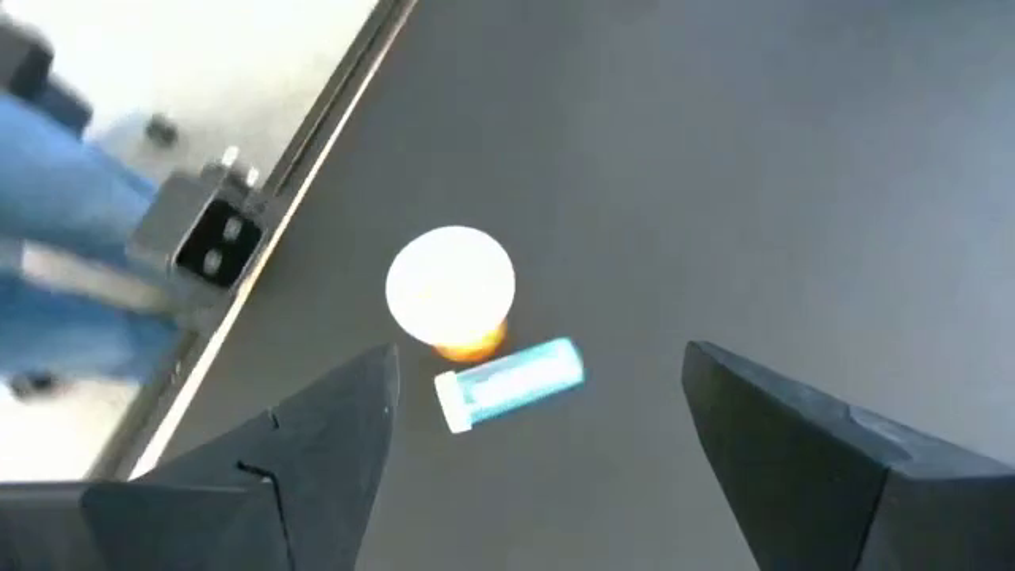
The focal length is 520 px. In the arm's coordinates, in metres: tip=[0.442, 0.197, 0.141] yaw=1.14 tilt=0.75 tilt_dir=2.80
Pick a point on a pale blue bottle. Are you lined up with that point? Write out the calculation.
Pale blue bottle: pixel (511, 383)
Spot straight below the gripper: (554, 438)
Error right in the picture ≈ -0.019 m
Error up in the picture ≈ 0.022 m
Picture right, in the arm's axes = (cos(yaw), sin(yaw)) = (cos(1.14), sin(1.14)) = (0.418, 0.909)
Picture up, in the arm's axes = (-sin(yaw), cos(yaw)) = (-0.909, 0.418)
Move = error right × picture right + error up × picture up = -0.019 × (0.418, 0.909) + 0.022 × (-0.909, 0.418) = (-0.028, -0.008) m
New position = tip + move = (0.442, 0.197) + (-0.028, -0.008) = (0.414, 0.189) m
Distance to move = √((-0.028)² + (-0.008)²) = 0.029 m
Lined up (within 0.02 m)? 0.029 ≥ 0.02, so no
